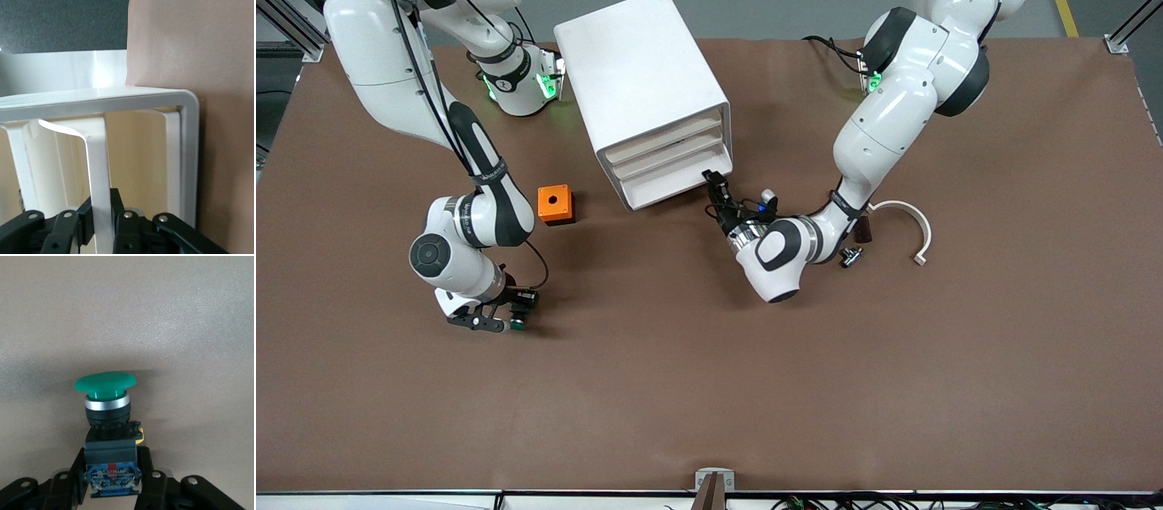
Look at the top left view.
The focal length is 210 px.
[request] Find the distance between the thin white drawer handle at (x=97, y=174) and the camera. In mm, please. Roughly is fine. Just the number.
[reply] 127
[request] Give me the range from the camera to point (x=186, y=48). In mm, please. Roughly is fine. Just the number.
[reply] 207
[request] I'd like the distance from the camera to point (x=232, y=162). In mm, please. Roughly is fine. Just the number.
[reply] 147
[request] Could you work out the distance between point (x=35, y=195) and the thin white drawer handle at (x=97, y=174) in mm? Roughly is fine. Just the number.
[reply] 87
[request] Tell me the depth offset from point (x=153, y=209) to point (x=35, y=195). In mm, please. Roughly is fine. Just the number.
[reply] -73
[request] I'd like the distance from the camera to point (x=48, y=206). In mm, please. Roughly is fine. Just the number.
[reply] 210
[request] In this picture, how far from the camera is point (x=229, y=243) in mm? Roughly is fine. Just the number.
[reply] 155
